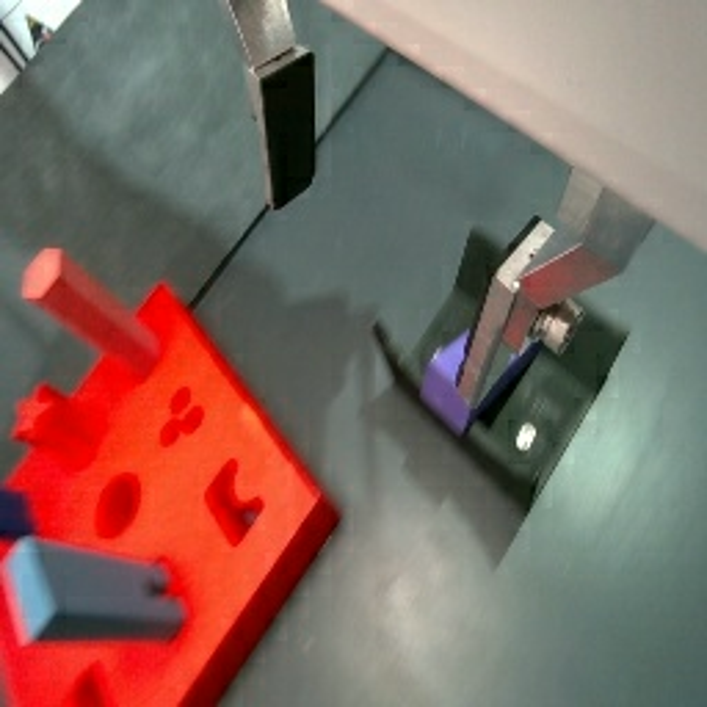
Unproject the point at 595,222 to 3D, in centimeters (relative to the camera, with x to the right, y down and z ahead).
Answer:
(4.9, -2.0, 8.5)

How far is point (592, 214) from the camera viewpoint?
0.086 m

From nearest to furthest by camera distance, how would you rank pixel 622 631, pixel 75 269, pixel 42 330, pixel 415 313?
1. pixel 622 631
2. pixel 75 269
3. pixel 415 313
4. pixel 42 330

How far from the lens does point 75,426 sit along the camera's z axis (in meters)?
0.340

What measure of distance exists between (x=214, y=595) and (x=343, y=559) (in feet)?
0.301

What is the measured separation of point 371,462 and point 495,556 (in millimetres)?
100

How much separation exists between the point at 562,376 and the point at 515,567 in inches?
4.10

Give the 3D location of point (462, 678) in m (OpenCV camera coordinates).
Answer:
(0.074, 0.152, 0.269)

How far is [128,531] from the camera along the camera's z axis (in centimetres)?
32.1

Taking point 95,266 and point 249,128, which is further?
point 249,128

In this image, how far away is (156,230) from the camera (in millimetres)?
420

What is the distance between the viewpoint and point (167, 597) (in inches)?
11.13

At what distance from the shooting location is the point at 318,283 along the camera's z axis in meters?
0.406

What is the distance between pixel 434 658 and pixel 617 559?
12.3 centimetres

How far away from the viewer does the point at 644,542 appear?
0.863ft

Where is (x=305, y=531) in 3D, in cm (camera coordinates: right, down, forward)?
(-2.7, 8.9, 29.2)

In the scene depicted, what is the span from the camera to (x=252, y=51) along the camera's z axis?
135 mm

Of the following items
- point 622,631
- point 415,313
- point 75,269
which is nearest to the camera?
point 622,631

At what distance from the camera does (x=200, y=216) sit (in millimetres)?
431

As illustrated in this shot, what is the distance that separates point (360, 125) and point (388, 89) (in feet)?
0.141

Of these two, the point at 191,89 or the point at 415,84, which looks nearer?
the point at 191,89

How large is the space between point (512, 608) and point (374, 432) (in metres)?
0.132

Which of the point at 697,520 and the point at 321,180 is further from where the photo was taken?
the point at 321,180
